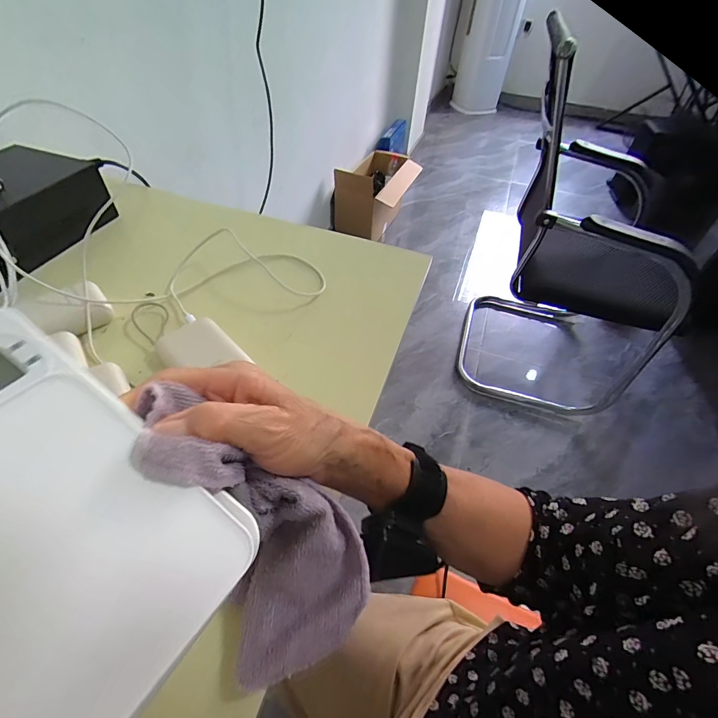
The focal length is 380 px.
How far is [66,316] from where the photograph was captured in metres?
0.400

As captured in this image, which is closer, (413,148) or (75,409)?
(75,409)

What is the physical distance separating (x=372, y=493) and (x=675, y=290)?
0.960 meters

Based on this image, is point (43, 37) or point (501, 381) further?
point (501, 381)

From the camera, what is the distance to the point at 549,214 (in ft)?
2.807

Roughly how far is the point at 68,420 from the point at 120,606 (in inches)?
3.11

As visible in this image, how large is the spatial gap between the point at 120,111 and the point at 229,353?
1143 mm

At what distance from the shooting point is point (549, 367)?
4.652 feet

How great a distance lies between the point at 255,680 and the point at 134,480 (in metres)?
0.148

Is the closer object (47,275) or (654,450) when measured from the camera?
(47,275)

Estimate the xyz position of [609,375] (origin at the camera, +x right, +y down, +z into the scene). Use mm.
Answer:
(923, 60, 1399)

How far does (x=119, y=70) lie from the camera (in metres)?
1.033

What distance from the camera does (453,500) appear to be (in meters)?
0.293

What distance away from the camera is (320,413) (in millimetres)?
238

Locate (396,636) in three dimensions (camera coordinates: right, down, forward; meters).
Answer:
(0.047, 0.343, 0.473)

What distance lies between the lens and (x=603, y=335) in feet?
4.931

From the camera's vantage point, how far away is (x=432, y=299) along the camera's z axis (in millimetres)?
1611

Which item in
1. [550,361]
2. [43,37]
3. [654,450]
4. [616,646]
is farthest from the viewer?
[550,361]

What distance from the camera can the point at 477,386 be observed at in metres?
1.312

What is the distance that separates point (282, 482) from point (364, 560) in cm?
7.5

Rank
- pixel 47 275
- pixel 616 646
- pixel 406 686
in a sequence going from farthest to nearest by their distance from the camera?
pixel 47 275, pixel 406 686, pixel 616 646

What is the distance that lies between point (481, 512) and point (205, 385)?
22.8 centimetres

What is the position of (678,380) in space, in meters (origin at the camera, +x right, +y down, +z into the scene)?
(1.216, 0.080, 1.442)
